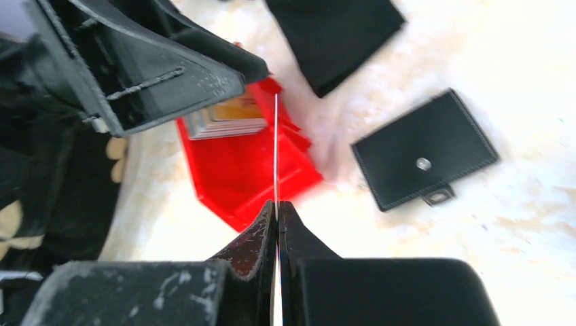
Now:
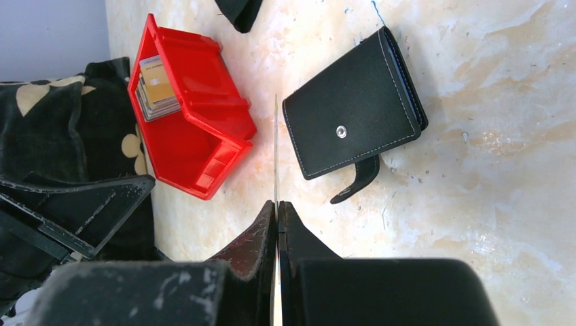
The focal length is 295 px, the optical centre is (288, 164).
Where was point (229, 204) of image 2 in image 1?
hidden
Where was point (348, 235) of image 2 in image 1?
hidden
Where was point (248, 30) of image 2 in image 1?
[321, 97]
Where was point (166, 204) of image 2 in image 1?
[139, 220]
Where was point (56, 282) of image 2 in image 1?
on the gripper
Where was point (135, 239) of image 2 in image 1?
[81, 249]
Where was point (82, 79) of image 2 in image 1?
hidden
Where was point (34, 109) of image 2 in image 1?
hidden
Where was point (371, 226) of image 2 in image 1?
hidden
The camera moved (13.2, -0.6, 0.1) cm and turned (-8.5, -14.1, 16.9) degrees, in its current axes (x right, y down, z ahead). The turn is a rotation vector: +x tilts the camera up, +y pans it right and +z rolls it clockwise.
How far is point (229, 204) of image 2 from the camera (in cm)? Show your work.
In image 1: hidden, so can't triangulate
Depth by eye ≈ 38.3 cm
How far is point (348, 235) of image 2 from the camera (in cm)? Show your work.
In image 1: hidden, so can't triangulate
Depth by eye ≈ 24.8 cm
